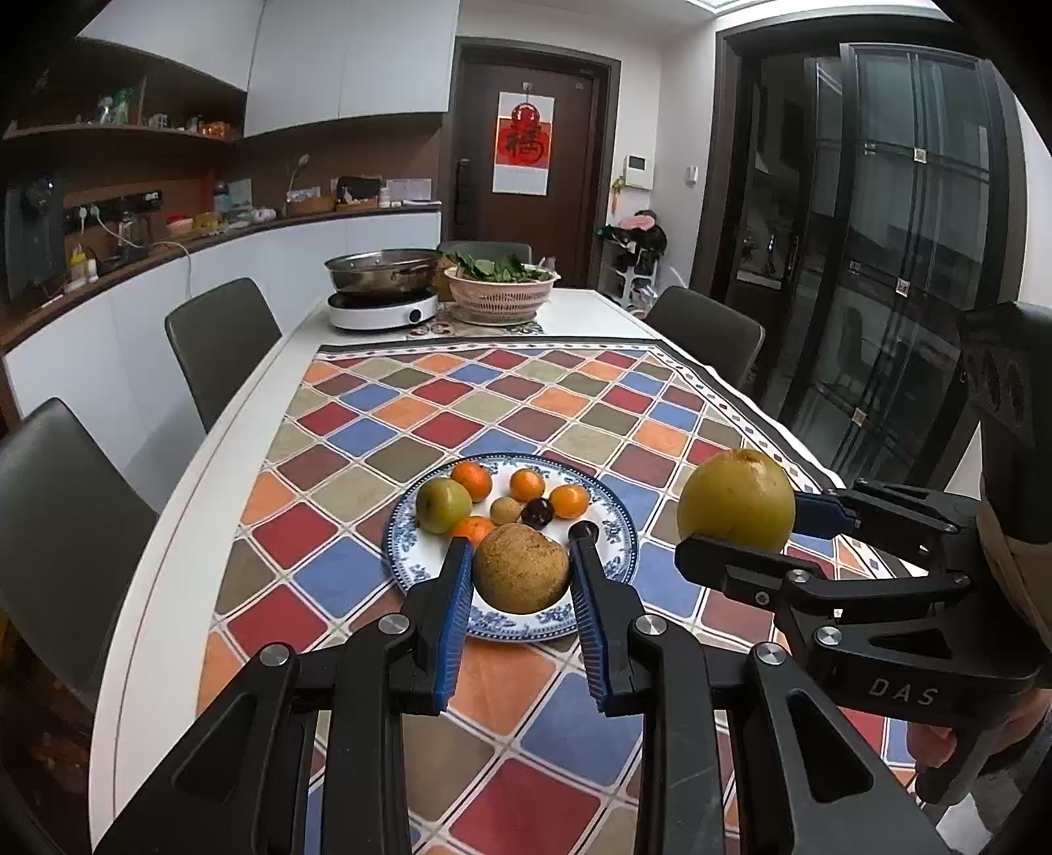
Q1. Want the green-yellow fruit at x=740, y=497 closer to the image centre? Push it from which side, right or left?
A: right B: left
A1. A: right

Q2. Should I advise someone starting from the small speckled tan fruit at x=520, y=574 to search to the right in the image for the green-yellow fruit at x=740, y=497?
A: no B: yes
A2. B: yes

